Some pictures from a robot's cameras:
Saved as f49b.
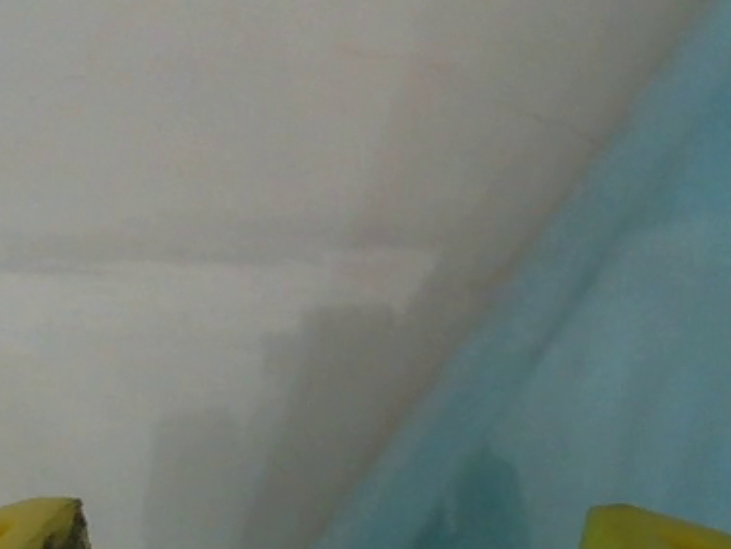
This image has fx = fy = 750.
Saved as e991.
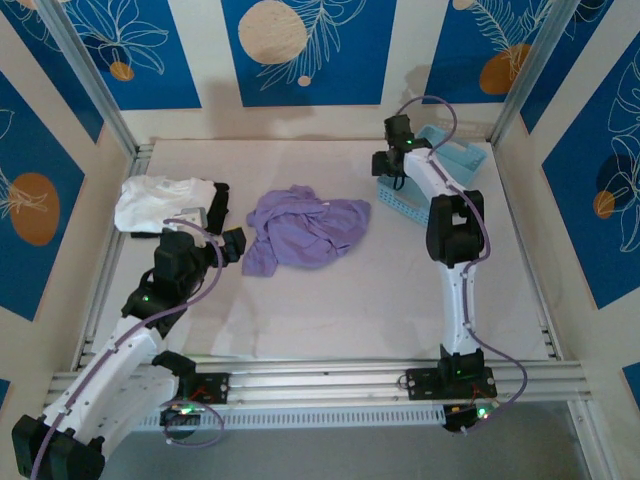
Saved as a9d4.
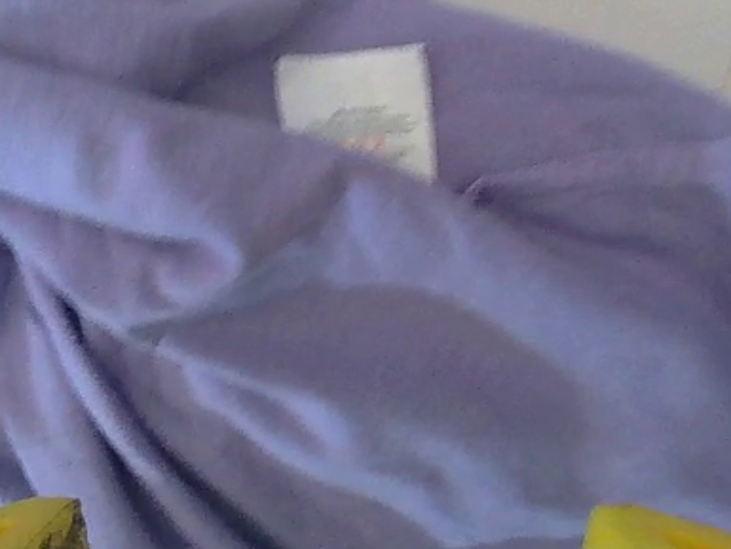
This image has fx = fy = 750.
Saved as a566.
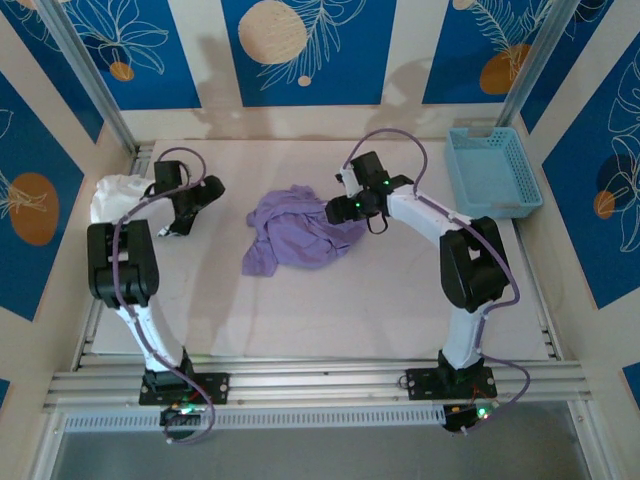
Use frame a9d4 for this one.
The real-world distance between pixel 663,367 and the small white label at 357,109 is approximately 7.4 cm.
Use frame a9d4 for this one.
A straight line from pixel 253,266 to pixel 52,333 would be 4.7 cm long.
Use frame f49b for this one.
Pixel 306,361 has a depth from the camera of 15.6 cm.
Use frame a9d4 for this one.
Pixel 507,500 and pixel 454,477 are 1.1 cm apart.
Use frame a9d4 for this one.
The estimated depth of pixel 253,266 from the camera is 12.3 cm.
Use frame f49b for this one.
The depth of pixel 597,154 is 16.4 cm.
